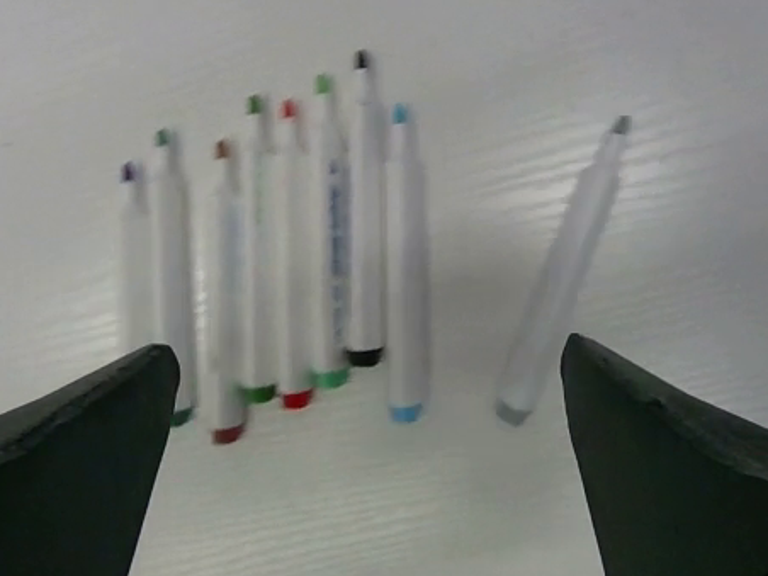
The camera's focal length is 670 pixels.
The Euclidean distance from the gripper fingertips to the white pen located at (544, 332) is 102 mm.
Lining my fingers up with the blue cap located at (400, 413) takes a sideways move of 9 mm right.
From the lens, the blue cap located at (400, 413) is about 242 mm away.
